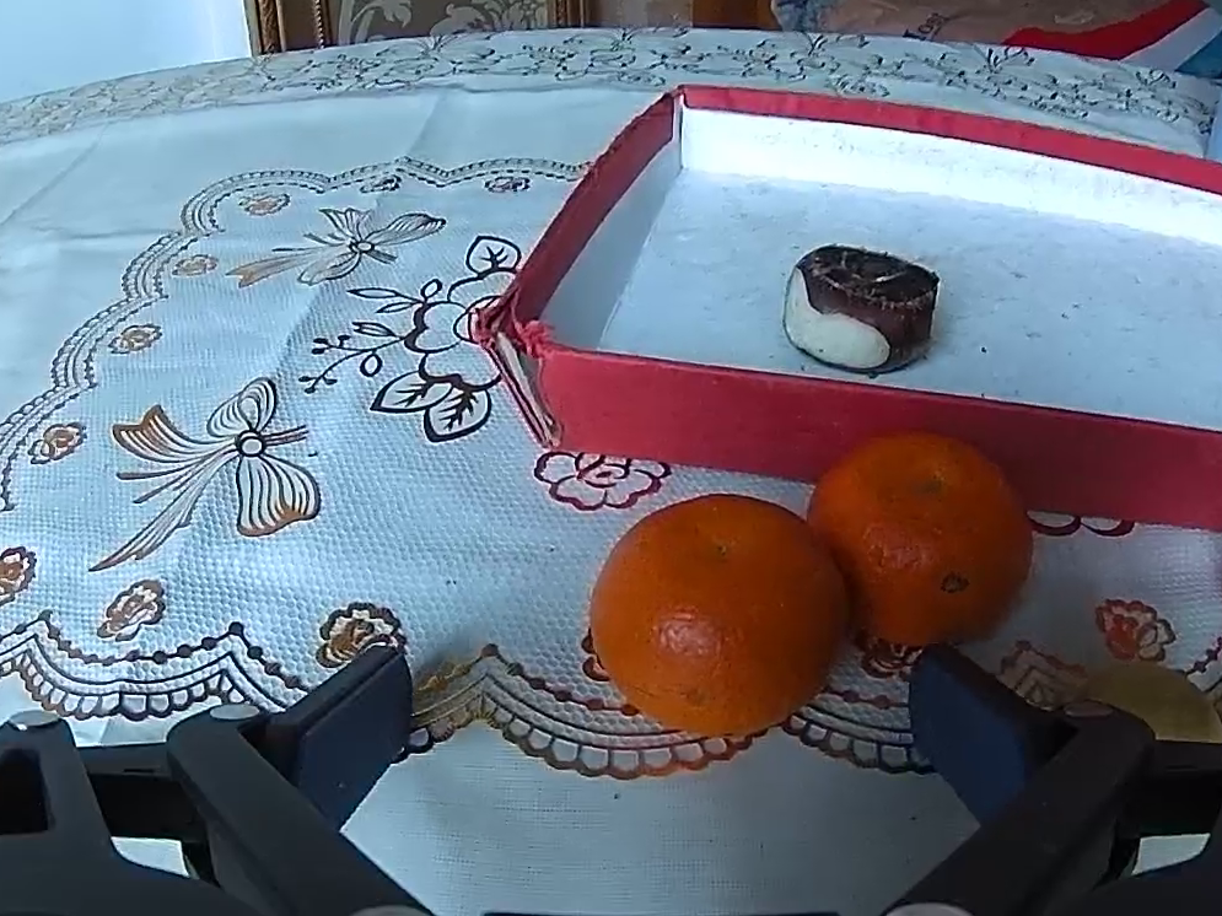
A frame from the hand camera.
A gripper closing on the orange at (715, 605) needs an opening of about 43 millimetres.
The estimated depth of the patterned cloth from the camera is 231 millimetres.
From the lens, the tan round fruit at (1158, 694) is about 136 millimetres away.
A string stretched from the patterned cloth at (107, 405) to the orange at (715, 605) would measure 193 millimetres.
